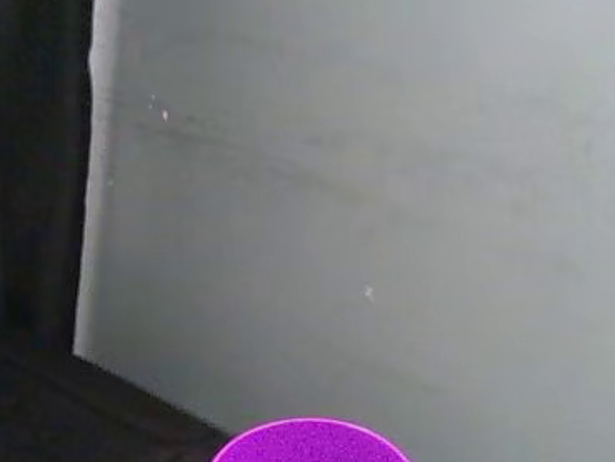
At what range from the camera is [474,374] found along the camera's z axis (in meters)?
0.712

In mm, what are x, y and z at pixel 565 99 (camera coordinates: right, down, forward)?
(238, -121, 630)

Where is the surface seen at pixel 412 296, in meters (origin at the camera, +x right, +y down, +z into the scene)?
(0.115, 0.072, 0.731)

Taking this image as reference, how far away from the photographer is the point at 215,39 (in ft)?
2.602

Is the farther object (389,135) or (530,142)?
(389,135)

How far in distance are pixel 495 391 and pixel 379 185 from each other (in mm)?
253

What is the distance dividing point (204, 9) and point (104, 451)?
54.3 cm

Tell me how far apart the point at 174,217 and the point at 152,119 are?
13.1 centimetres

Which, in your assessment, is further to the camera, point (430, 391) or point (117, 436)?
point (430, 391)

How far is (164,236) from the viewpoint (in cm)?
87.9

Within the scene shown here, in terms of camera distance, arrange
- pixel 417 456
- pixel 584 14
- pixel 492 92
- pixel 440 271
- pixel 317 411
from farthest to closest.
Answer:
1. pixel 317 411
2. pixel 417 456
3. pixel 440 271
4. pixel 492 92
5. pixel 584 14

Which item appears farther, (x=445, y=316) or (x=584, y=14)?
(x=445, y=316)

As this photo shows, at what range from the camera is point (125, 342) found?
950 millimetres

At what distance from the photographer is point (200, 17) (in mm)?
799

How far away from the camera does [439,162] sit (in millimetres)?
694

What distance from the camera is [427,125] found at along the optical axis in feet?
2.277

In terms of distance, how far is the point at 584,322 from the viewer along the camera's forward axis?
653 millimetres

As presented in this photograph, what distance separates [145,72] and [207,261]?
10.09 inches

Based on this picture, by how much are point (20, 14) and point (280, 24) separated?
32.3cm

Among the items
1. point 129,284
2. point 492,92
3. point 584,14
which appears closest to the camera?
point 584,14

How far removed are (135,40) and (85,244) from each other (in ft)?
0.973

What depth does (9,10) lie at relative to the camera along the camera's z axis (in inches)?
30.85

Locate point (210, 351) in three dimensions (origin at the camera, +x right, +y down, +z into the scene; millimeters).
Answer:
(-131, 163, 877)
